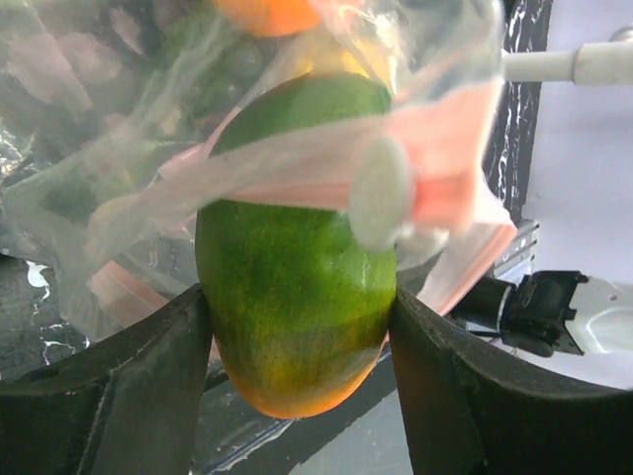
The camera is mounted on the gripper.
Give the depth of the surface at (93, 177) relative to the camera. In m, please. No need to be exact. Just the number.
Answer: 0.19
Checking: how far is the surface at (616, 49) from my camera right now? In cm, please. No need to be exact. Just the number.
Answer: 34
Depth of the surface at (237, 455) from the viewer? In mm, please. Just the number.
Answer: 317
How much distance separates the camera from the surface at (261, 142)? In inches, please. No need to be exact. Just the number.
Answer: 4
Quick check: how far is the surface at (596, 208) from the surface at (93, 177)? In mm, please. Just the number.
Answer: 733
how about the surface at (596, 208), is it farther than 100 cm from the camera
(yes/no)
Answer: No
